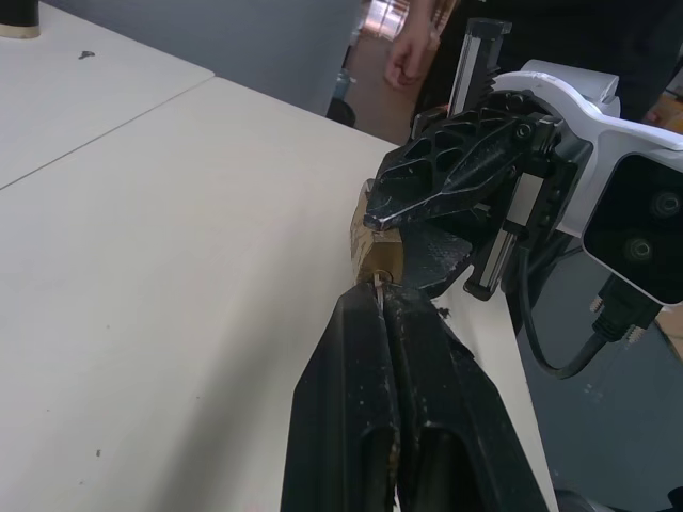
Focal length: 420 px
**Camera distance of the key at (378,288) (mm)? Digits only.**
89

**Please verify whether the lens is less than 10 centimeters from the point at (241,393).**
no

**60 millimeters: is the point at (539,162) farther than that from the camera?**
yes

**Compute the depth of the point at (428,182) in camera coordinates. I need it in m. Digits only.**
0.111

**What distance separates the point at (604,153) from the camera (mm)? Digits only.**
142

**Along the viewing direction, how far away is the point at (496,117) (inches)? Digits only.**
5.3

